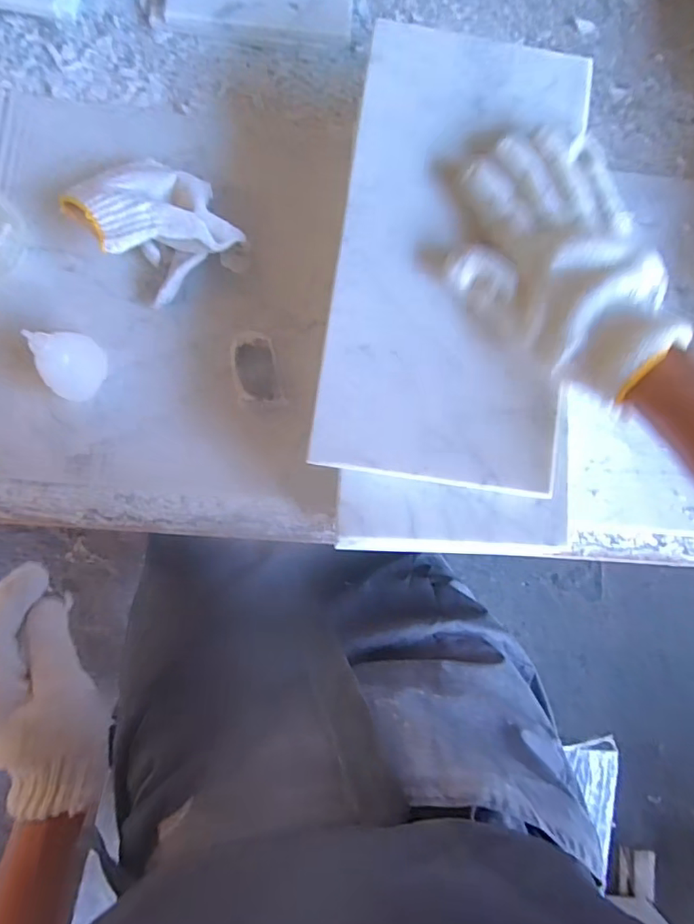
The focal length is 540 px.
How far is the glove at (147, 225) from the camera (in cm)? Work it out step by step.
Edges: (60, 198), (242, 268)
Physical size ≈ 14.7 cm
Size in pixels = √((242 − 60)² + (268 − 198)²) = 195 px
Depth = focal length × physical size / size in pixels = 540 × 14.7 / 195 = 40.7 cm
